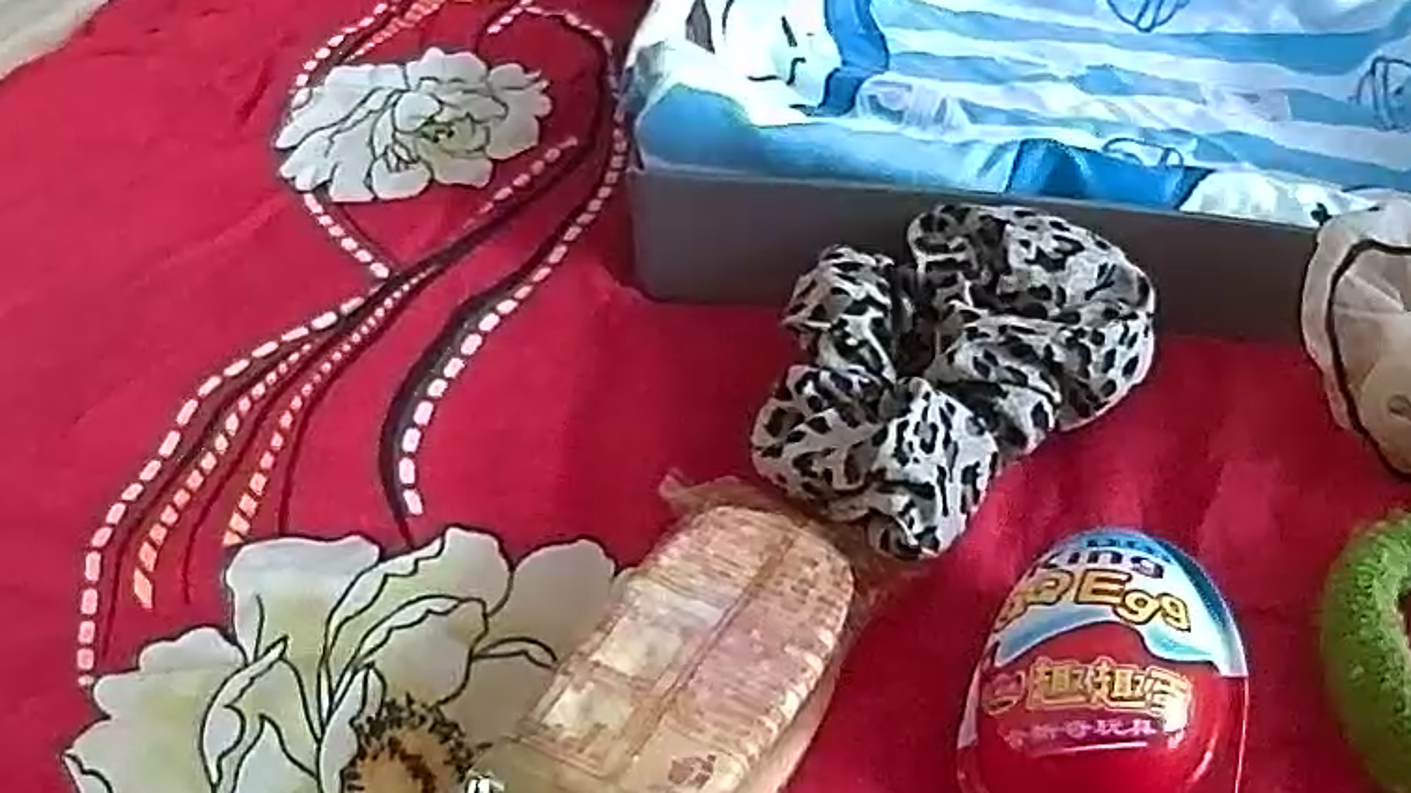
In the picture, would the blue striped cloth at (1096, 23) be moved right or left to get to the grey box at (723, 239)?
left

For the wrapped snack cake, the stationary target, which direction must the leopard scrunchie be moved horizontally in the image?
left

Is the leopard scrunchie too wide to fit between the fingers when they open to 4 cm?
yes

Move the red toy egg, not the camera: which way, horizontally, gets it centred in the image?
left

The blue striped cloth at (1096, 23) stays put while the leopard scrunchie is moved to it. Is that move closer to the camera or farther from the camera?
farther

